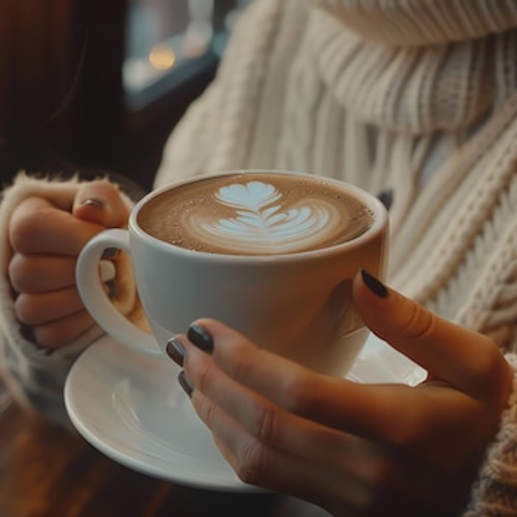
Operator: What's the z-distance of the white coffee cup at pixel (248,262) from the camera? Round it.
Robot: 58 cm
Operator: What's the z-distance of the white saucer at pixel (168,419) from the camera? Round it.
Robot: 66 cm
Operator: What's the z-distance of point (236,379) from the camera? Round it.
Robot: 58 cm
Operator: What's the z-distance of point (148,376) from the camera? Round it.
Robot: 69 cm
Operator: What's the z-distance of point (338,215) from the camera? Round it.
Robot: 63 cm
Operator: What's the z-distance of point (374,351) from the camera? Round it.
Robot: 69 cm
